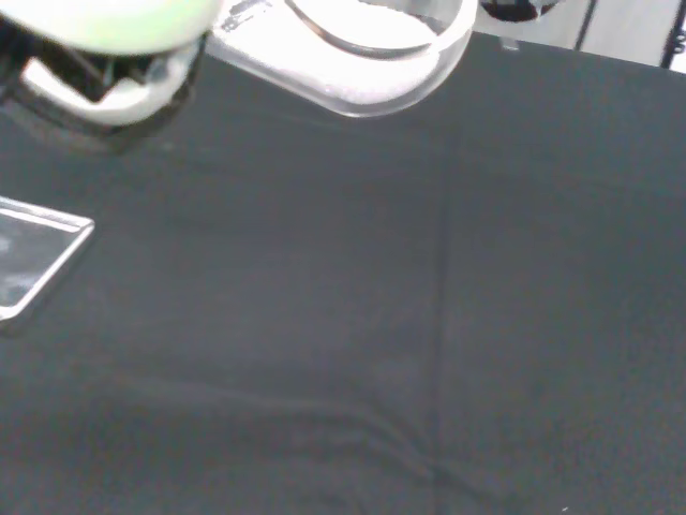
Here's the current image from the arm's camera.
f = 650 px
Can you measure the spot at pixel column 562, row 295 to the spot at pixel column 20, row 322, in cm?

33.9

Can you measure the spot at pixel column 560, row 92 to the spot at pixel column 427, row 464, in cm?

50.7

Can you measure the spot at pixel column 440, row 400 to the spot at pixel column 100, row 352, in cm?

18.7

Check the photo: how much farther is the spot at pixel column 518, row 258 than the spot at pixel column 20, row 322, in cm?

11.3

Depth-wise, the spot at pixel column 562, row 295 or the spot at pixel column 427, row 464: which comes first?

spot at pixel column 427, row 464

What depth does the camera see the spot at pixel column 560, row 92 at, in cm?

71.0

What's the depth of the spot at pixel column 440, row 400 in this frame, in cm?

36.6

